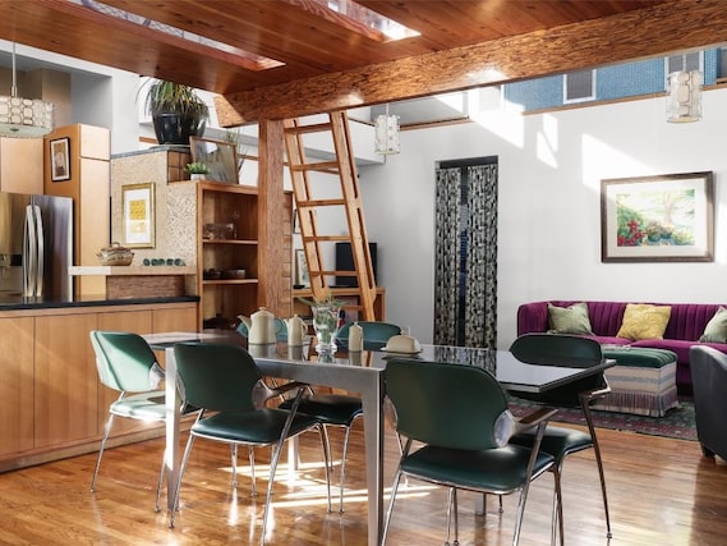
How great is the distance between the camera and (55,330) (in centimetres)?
458

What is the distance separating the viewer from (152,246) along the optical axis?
234 inches

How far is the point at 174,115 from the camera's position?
5.90 meters

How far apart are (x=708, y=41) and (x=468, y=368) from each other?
86.9 inches

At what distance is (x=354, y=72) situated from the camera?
4922 millimetres

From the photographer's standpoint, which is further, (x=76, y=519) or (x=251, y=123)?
(x=251, y=123)

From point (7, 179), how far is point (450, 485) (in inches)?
241

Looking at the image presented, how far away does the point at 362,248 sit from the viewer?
20.6 ft

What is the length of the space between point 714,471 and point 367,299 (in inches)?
113

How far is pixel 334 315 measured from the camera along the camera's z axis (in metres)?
3.78

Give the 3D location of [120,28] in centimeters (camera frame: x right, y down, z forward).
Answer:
(-132, -133, 409)

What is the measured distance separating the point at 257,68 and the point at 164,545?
302 cm

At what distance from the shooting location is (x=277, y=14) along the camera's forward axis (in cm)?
386

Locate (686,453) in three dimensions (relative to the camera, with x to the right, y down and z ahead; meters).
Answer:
(2.11, 1.17, 4.96)

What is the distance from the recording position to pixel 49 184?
758 centimetres

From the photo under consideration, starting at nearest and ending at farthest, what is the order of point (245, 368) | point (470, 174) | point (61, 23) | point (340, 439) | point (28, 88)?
point (245, 368)
point (61, 23)
point (340, 439)
point (28, 88)
point (470, 174)

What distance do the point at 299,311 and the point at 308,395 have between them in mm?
3649

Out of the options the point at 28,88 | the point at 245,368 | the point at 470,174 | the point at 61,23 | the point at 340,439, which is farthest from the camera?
the point at 470,174

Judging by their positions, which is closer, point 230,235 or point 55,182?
point 230,235

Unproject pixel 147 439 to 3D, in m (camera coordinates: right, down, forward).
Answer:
(-1.51, 1.16, 5.24)

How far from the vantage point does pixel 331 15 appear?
3931mm

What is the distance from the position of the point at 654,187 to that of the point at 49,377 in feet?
22.0

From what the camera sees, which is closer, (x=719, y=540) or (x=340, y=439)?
(x=719, y=540)
